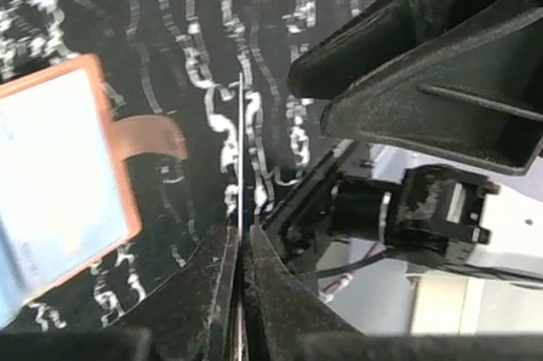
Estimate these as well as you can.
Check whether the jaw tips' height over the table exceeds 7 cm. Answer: yes
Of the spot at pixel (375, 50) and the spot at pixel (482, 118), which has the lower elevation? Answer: spot at pixel (375, 50)
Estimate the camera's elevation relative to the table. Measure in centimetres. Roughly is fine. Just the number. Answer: 23
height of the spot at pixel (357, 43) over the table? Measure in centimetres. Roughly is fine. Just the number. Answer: 15
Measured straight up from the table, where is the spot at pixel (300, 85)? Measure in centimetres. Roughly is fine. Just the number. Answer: 13
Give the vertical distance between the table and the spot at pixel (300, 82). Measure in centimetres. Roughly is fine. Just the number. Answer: 13
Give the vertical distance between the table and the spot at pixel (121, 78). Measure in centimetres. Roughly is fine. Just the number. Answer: 0
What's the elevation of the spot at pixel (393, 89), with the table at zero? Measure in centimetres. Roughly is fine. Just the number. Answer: 17
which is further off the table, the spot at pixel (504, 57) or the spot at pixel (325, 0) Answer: spot at pixel (504, 57)
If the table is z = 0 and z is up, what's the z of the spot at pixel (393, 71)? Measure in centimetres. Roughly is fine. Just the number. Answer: 17
